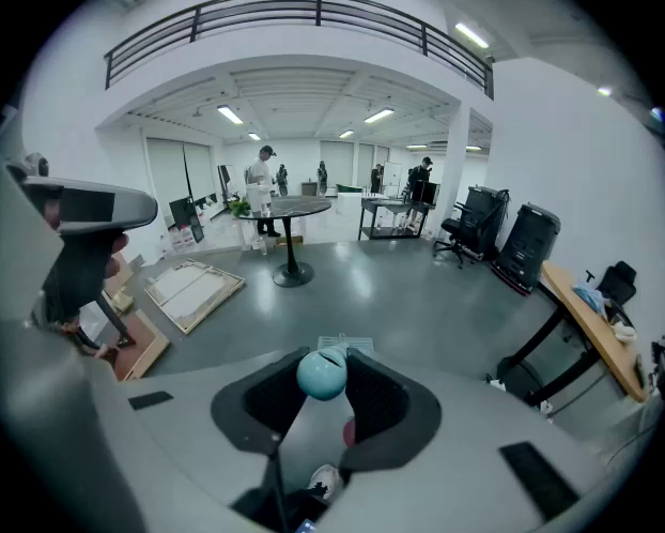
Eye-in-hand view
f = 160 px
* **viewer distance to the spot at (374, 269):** 172 centimetres
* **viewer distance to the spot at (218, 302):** 120 centimetres
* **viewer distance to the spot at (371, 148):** 520 centimetres
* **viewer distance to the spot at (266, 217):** 91 centimetres
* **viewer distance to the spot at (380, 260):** 189 centimetres
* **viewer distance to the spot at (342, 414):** 55 centimetres
